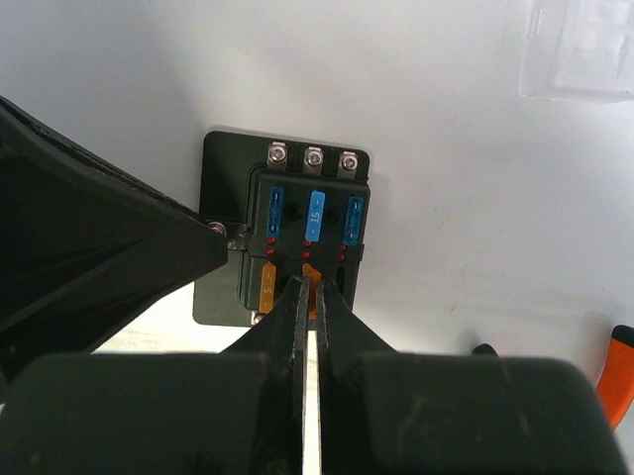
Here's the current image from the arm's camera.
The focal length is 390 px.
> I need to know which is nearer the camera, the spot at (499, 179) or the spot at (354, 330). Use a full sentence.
From the camera's viewpoint, the closer of the spot at (499, 179) and the spot at (354, 330) is the spot at (354, 330).
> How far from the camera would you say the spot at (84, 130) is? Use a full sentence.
The camera's distance to the spot at (84, 130) comes out to 15.3 centimetres.
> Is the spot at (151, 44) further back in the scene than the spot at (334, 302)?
Yes
